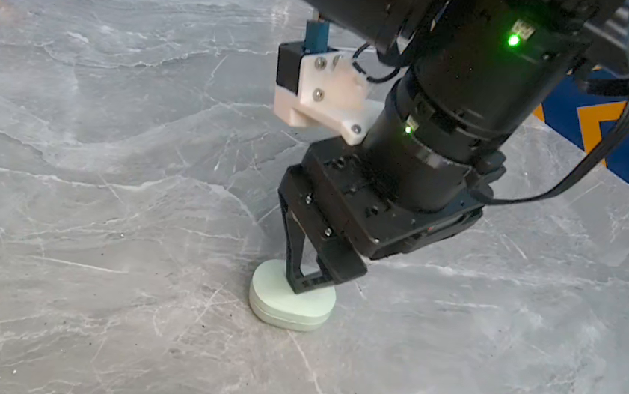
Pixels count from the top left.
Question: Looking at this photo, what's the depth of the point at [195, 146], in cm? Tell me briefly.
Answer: Estimated at 44 centimeters.

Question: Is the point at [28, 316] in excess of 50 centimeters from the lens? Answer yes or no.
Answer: No.

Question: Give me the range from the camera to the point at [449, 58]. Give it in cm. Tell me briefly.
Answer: The point at [449, 58] sits about 22 centimeters away.

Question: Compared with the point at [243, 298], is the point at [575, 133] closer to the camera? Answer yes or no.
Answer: No.

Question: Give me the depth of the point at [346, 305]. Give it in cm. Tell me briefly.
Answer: It's roughly 38 centimeters from the lens.

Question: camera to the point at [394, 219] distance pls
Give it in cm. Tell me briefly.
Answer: 27 centimeters or so.

